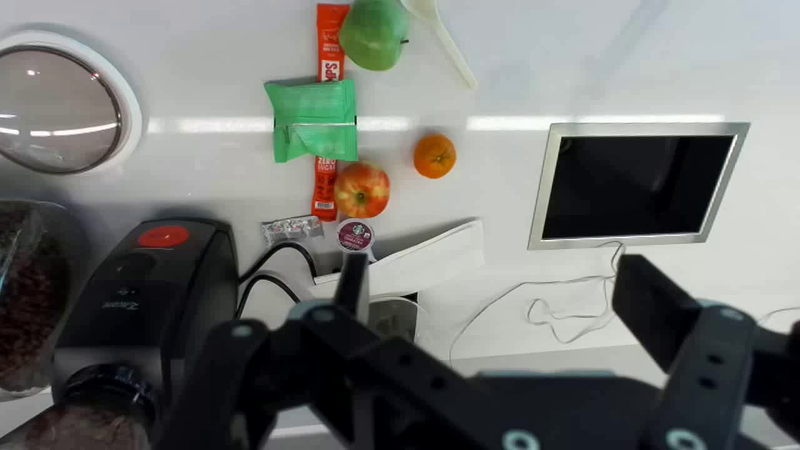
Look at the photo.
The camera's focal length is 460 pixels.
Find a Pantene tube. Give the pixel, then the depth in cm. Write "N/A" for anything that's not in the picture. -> N/A
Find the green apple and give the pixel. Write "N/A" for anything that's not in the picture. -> 373,37
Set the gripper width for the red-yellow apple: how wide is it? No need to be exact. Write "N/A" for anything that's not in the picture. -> 6 cm
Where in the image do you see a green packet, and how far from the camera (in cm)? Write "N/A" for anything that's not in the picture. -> 315,122, 51 cm
